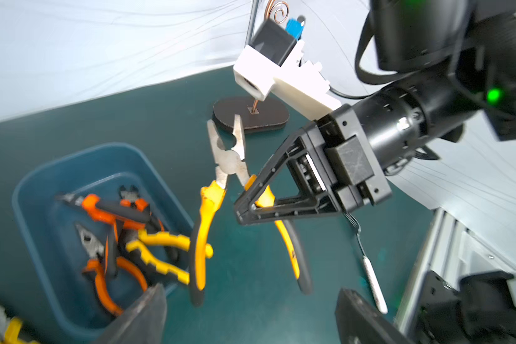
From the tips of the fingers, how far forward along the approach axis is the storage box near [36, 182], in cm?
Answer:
About 20.0 centimeters.
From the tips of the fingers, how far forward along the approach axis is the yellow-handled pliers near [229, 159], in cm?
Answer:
About 10.7 centimeters.
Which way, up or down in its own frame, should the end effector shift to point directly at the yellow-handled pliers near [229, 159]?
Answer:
Up.
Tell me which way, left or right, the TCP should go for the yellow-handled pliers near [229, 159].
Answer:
Left.
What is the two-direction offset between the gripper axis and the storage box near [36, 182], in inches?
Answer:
Left 11.9 inches / down 1.8 inches.
